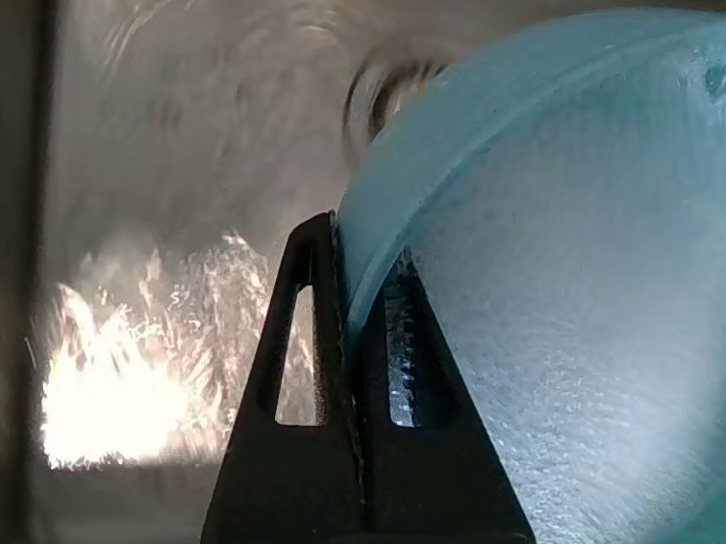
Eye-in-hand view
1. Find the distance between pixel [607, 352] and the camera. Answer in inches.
Approximately 6.1in
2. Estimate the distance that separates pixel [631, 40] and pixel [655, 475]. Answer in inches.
Approximately 3.9in
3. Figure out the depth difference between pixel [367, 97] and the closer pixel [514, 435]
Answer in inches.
Approximately 9.4in
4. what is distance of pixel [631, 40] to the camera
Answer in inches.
Approximately 3.6in
